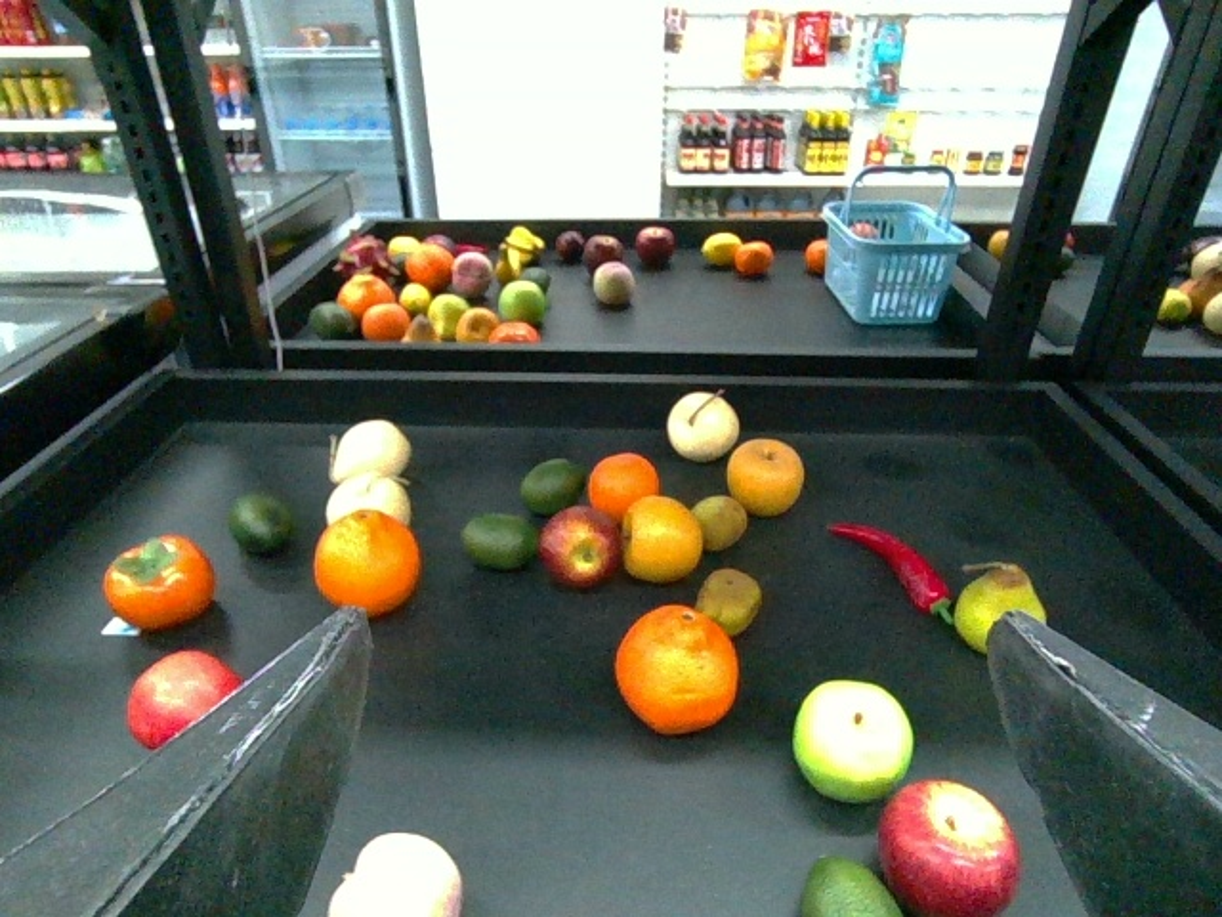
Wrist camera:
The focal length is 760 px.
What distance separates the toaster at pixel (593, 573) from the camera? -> not in the image
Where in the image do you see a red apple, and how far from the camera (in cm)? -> (948, 845), 46.6 cm
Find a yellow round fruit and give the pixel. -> (659, 535)
